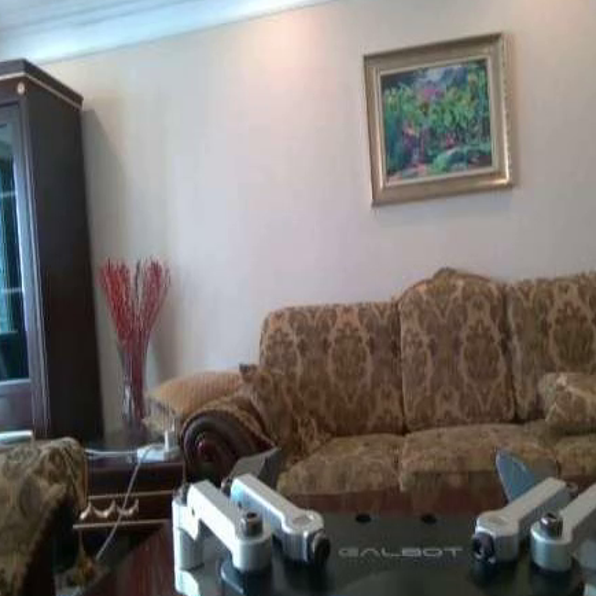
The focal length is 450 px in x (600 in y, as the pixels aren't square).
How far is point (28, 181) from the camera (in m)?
2.32
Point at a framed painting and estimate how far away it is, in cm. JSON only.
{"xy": [436, 96], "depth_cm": 247.5}
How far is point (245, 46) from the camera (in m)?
2.62
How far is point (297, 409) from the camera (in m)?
1.92
